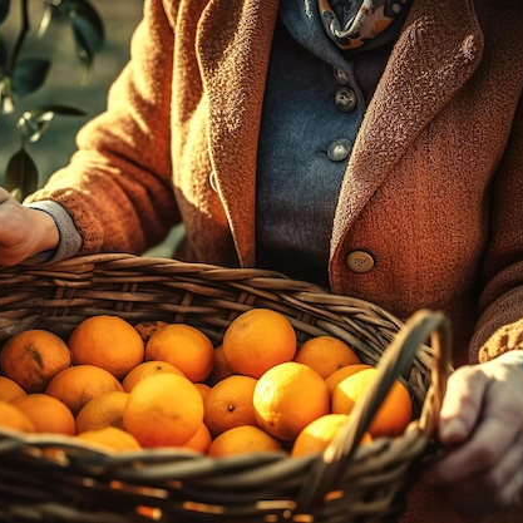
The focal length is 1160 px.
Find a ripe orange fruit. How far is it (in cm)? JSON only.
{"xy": [321, 434], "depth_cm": 101.8}
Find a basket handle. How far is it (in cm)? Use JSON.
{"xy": [378, 395], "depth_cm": 88.9}
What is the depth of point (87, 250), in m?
1.286
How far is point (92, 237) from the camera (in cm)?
128.7
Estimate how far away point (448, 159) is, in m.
1.189
